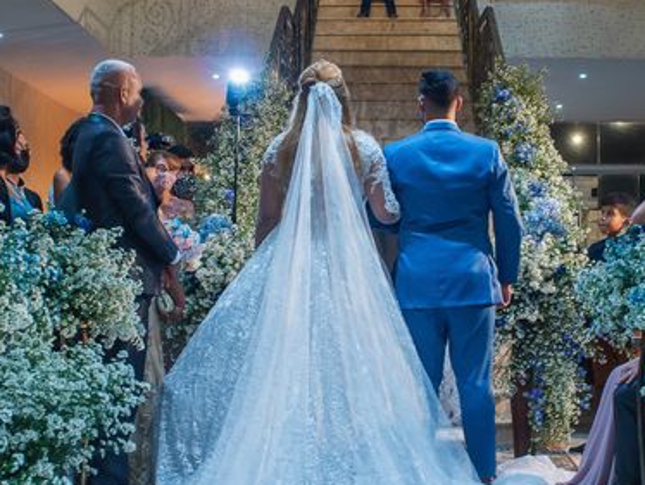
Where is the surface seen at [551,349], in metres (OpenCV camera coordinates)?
(1.19, 0.56, 6.87)

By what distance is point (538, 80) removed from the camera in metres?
9.08

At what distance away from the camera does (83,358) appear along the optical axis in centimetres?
391

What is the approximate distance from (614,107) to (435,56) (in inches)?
183

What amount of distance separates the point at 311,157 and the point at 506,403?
3.08m

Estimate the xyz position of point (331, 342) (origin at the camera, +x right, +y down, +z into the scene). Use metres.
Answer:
(0.03, 0.35, 4.64)

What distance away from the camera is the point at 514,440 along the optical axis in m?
6.95

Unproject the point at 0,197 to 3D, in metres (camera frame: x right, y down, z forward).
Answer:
(-1.13, -0.16, 4.75)

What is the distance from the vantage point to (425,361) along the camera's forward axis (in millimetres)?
5330

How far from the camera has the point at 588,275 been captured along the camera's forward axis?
15.0ft

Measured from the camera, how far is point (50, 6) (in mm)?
12041

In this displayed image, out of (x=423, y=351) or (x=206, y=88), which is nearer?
(x=423, y=351)

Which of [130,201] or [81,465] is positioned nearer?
[81,465]

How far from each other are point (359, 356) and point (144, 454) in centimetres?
141

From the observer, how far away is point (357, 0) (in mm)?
15406

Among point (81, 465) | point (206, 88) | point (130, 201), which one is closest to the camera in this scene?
point (81, 465)

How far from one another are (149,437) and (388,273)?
123 centimetres

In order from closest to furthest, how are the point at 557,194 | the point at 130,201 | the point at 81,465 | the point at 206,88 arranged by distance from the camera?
the point at 81,465, the point at 130,201, the point at 557,194, the point at 206,88

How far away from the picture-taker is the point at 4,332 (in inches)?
150

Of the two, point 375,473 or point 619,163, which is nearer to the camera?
point 375,473

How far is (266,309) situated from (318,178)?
62 centimetres

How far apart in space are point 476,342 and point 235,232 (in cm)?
218

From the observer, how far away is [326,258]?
492 centimetres
